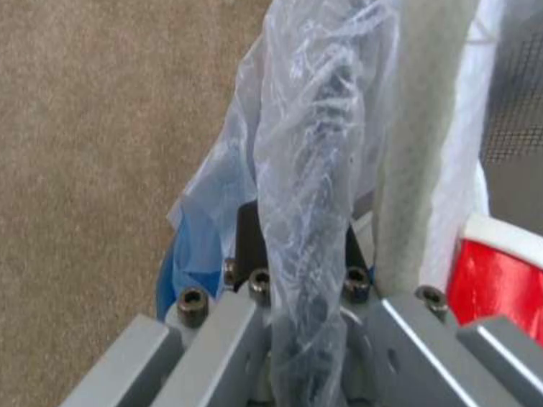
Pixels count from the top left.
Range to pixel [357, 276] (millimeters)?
About 108 mm
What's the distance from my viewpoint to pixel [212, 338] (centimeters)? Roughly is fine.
About 8 cm
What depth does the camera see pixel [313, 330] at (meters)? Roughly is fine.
About 0.10 m
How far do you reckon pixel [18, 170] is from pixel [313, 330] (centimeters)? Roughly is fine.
About 41 cm
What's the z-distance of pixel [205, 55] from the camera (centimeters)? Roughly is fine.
About 49 cm
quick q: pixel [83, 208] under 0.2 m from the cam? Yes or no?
No
